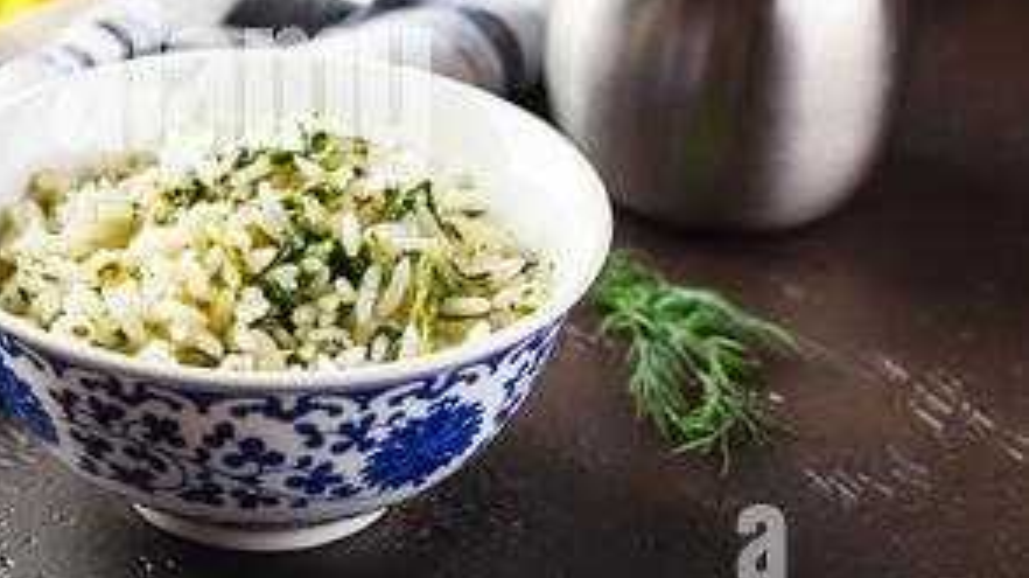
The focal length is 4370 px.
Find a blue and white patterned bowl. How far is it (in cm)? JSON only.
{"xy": [253, 415], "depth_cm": 70.3}
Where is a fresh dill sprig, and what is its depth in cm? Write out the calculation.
Location: (691, 359)
Opposite edges: (607, 264), (768, 443)
Span in the image = sqrt((768 - 607)**2 + (443 - 264)**2) = 241 px
Physical span ~ 4.4 cm
Distance from the camera = focal length * physical span / span in the image = 4370 * 4.4 / 241 = 79.8 cm
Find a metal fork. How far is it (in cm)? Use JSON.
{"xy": [278, 1], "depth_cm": 90.0}
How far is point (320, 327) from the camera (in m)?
0.722
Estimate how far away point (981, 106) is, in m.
0.889
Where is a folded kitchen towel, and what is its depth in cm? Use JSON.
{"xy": [96, 19], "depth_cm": 88.7}
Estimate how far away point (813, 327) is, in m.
0.812
